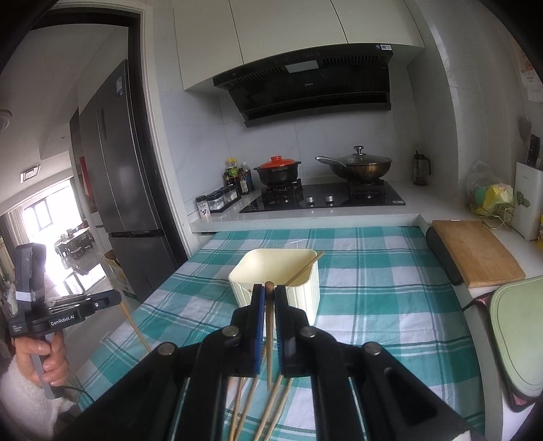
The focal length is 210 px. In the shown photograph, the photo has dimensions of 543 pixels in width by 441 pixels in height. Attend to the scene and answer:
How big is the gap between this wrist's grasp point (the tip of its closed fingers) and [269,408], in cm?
26.5

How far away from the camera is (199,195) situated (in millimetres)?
1077

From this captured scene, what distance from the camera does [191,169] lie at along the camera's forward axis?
1015 millimetres

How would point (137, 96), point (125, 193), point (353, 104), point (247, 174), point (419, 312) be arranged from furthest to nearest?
point (247, 174) > point (125, 193) > point (353, 104) > point (137, 96) > point (419, 312)

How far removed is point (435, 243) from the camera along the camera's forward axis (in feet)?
1.49

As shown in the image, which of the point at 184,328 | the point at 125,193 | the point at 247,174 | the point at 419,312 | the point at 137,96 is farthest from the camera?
the point at 247,174

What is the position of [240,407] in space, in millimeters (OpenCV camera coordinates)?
(-45, 283, 253)

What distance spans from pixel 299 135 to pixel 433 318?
3.910ft

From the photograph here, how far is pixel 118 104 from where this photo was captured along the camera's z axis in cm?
76.2

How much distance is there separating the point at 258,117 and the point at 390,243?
3.346ft

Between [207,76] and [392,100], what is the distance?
1045mm

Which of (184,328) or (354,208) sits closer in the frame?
(184,328)

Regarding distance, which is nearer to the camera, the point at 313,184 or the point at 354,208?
the point at 354,208

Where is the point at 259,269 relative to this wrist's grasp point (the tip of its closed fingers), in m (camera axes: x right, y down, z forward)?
(-0.021, 0.045, 0.353)

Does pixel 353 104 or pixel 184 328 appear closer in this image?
pixel 184 328

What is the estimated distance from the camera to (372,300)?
0.41m

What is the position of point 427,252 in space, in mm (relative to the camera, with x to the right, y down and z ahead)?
(488, 53, 499)

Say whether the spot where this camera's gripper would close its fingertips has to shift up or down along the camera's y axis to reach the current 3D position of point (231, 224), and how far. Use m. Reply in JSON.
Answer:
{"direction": "up", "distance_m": 0.081}

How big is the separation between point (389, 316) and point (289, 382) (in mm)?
242

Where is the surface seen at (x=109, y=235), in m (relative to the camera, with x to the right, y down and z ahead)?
(-1.318, 0.007, 1.365)

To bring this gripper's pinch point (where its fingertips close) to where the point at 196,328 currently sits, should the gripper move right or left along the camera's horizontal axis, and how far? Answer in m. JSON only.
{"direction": "left", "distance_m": 0.173}

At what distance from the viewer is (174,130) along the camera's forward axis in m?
0.87

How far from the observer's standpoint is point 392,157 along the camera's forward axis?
1.03 meters

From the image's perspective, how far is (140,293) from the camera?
1.55m

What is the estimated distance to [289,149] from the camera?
1.25m

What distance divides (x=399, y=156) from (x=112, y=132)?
173.0cm

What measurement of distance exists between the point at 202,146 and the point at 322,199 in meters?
0.74
